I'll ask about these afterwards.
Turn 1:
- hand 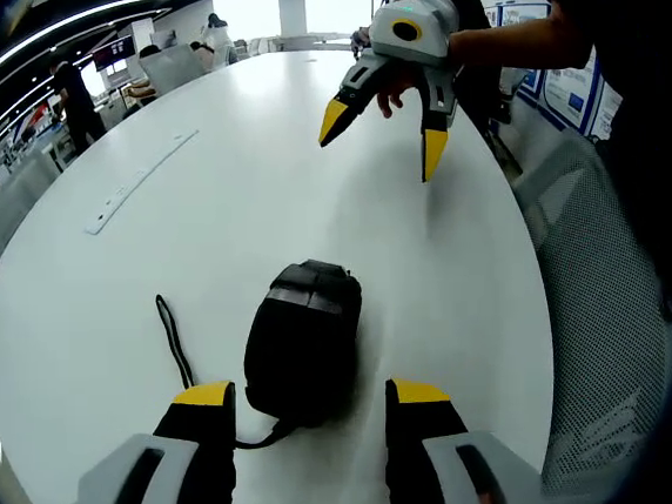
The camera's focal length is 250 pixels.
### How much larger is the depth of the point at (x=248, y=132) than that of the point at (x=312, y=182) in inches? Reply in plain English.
It's 3.7 inches deeper.

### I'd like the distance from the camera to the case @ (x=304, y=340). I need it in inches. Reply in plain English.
It's 3.8 inches away.

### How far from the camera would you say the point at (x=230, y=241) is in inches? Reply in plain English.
9.0 inches, roughly.

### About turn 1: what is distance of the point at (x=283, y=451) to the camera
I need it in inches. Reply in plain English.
The camera is 4.8 inches from the point at (x=283, y=451).

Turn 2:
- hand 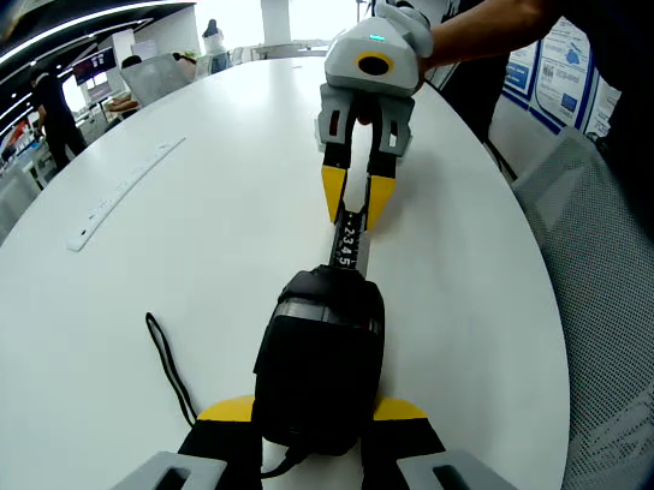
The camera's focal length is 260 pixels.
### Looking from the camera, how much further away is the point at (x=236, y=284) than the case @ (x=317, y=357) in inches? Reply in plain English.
Roughly 4.7 inches farther from the camera.

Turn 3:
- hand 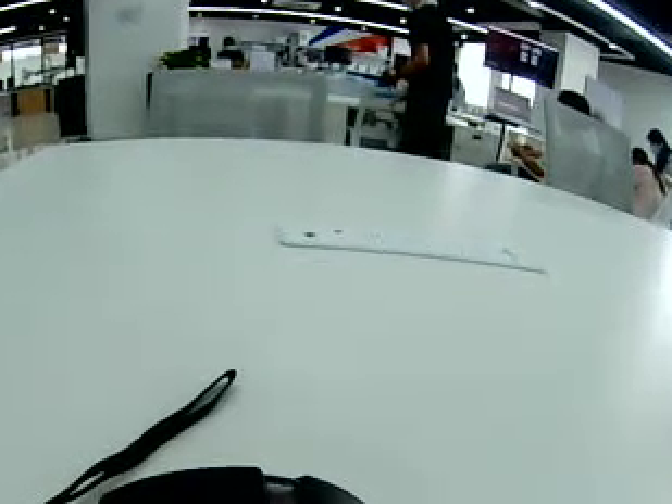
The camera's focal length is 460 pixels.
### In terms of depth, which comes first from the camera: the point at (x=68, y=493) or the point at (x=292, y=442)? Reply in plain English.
The point at (x=68, y=493) is nearer.

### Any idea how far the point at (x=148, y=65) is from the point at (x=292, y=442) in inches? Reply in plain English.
Estimated: 200.1 inches.

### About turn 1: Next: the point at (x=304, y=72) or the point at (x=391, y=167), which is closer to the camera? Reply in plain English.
The point at (x=391, y=167) is the nearer one.

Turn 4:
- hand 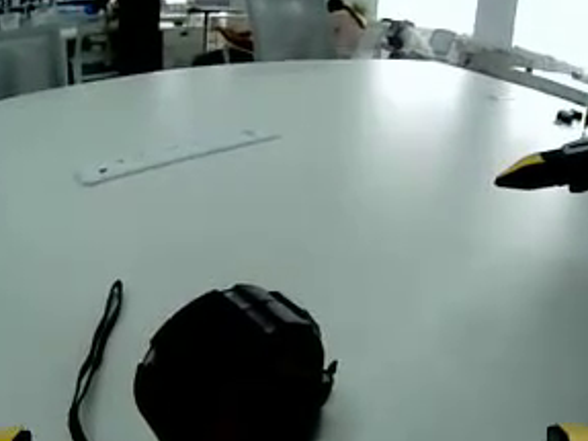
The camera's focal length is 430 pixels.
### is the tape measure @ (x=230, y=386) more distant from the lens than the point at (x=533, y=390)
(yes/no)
no

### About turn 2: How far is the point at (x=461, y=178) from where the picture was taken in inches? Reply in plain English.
The camera is 12.2 inches from the point at (x=461, y=178).

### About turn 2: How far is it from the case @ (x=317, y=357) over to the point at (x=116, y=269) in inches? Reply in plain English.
Around 10.1 inches.

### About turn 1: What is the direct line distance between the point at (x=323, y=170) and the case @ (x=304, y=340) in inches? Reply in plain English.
Around 9.7 inches, point to point.

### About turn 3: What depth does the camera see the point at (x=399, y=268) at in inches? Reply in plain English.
16.0 inches or so.

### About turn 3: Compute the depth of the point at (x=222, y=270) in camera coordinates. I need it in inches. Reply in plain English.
Depth: 13.7 inches.

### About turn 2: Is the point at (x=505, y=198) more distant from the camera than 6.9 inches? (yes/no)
yes

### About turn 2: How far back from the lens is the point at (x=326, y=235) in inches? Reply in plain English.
Somewhere near 9.1 inches.

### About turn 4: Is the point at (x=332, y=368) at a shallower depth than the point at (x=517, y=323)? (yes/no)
yes

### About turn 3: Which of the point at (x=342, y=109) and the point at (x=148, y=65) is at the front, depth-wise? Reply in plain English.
That's the point at (x=342, y=109).

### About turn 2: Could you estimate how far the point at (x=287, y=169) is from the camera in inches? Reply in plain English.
It's about 12.1 inches away.

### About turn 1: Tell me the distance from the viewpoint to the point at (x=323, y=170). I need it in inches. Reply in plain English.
Maybe 11.8 inches.

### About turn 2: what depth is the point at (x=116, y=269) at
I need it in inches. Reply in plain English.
Roughly 8.0 inches from the viewpoint.

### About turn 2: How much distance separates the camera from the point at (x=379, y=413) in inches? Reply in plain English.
I'd say 3.2 inches.

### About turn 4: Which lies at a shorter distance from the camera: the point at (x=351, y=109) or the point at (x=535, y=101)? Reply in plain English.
The point at (x=351, y=109) is closest.

